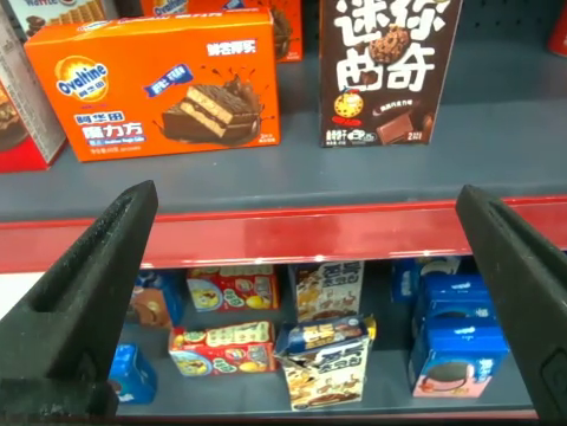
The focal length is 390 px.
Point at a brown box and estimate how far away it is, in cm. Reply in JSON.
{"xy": [391, 65], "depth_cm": 27.6}
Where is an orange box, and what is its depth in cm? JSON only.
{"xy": [154, 81], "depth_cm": 28.7}
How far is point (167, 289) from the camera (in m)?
0.64
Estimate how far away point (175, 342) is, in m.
0.57
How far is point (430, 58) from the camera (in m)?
0.27
